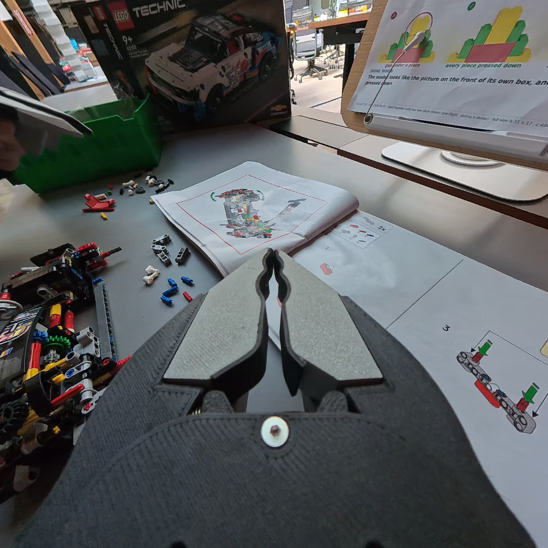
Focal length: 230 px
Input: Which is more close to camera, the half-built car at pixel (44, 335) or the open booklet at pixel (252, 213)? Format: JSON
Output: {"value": "half-built car"}
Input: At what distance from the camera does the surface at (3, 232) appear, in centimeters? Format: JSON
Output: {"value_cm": 39.7}
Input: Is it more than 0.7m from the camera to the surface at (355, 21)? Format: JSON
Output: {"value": true}
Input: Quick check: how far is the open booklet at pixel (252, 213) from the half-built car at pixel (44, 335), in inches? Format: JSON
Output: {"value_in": 9.3}
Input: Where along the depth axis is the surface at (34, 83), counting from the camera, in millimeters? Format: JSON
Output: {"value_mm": 2221}
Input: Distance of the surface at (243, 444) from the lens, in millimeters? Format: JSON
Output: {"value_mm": 48}
